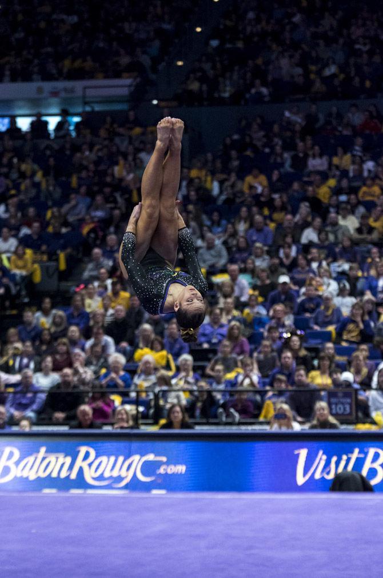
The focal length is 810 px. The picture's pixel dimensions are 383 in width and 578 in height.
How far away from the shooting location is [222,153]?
15.1 m

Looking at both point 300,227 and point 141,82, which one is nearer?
point 300,227

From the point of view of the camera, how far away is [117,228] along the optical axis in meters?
13.4

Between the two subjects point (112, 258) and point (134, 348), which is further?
point (112, 258)

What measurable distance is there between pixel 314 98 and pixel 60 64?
21.1 feet

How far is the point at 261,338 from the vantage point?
10.2 m

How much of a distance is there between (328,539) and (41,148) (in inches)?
533

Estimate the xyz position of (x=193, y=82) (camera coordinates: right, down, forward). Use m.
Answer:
(0.04, -4.23, 16.58)

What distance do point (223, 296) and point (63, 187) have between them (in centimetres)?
560

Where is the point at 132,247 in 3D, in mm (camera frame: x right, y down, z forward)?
(-389, -277, 5359)

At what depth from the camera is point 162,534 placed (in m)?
4.39

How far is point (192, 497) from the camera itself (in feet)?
18.7

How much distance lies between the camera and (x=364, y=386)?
9.00 m

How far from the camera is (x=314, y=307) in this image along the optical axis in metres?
10.5

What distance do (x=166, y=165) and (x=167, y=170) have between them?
0.04 meters

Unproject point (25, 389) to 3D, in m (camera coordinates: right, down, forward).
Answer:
(-1.94, 1.18, 9.45)

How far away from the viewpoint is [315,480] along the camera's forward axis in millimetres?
7906

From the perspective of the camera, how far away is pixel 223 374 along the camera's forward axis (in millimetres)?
9398

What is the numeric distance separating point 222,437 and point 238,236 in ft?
15.3

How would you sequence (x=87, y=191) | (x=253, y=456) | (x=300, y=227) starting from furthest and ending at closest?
1. (x=87, y=191)
2. (x=300, y=227)
3. (x=253, y=456)

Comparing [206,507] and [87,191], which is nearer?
[206,507]

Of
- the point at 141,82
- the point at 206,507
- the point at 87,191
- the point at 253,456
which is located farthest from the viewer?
the point at 141,82

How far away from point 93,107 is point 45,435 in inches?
423
